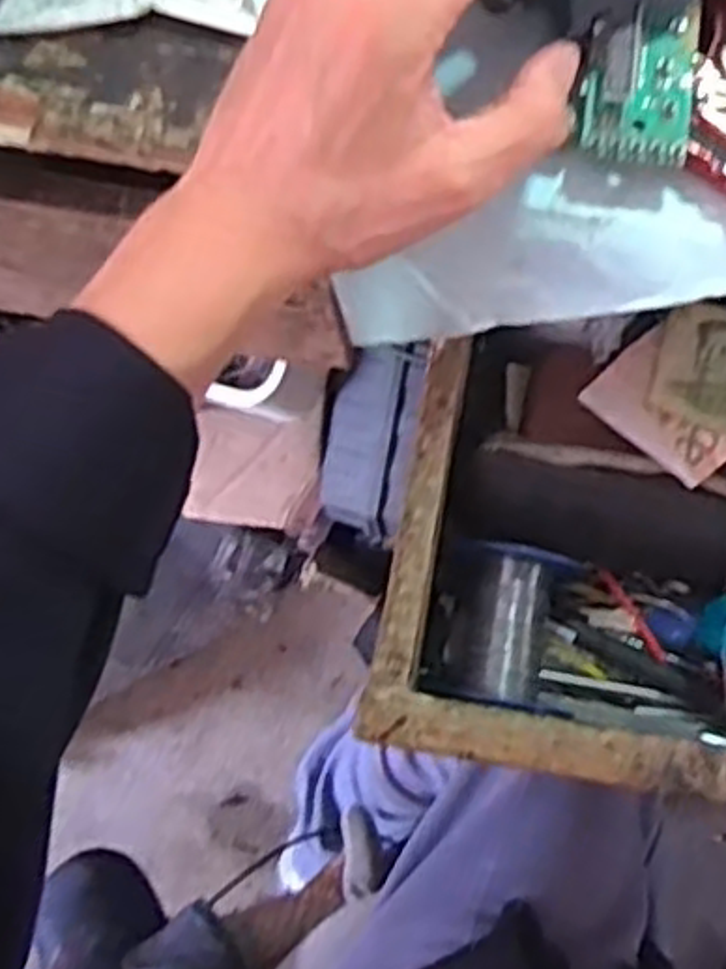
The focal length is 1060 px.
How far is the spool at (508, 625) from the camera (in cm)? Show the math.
Opposite edges: (521, 545), (493, 704)
Actual size ≈ 7.2 cm
Size in pixels = √((521 - 493)² + (704 - 545)²) = 161 px
Depth = focal length · actual size / size in pixels = 1060 · 7.2 / 161 = 47.4 cm
